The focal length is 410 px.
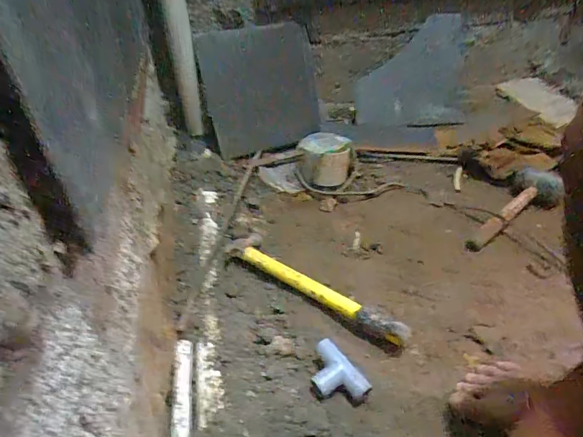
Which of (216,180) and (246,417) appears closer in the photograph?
(246,417)

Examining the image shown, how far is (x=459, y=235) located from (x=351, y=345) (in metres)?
0.318

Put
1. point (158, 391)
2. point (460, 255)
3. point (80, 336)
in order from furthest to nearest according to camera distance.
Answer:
point (460, 255), point (158, 391), point (80, 336)

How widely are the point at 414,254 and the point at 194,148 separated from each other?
1.994 ft

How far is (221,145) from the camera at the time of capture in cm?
109.2

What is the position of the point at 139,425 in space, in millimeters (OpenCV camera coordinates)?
(-165, 225, 443)

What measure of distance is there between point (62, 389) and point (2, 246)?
5.12 inches

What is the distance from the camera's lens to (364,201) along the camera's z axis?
34.83 inches

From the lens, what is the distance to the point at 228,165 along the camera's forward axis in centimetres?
98.8

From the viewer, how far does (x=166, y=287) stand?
2.193ft

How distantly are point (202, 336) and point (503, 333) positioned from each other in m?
0.446

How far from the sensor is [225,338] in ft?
2.033

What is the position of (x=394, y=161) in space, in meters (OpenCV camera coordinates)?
(0.239, -0.133, 0.954)

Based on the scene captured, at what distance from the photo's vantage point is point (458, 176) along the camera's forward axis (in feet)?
3.016

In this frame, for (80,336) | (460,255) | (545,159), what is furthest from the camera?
(545,159)

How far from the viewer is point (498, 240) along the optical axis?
761mm

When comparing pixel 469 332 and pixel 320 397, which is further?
pixel 469 332

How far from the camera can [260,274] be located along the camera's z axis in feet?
2.335

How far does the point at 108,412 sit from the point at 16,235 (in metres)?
0.203

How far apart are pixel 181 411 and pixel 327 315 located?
0.251 m

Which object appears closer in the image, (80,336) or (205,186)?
(80,336)

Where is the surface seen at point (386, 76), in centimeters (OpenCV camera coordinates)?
(20.3, -30.4, 87.6)

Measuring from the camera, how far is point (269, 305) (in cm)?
67.2
